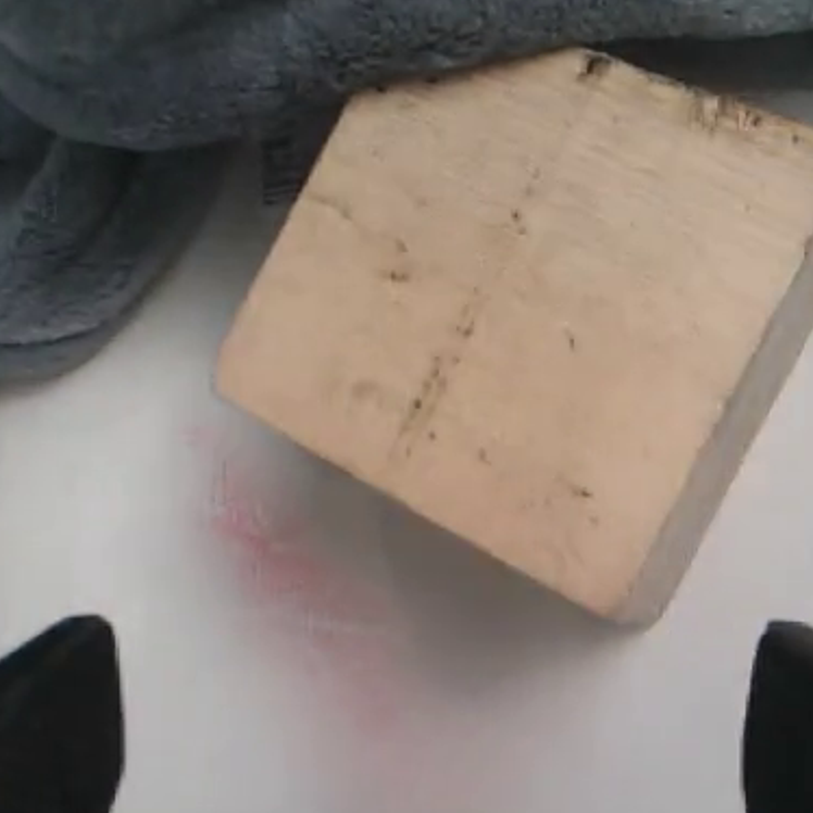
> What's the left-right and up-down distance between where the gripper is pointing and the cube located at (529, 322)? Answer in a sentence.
Jog 1.6 centimeters right and 3.4 centimeters up.
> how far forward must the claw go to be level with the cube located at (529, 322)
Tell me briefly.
The cube located at (529, 322): 6.1 centimeters.
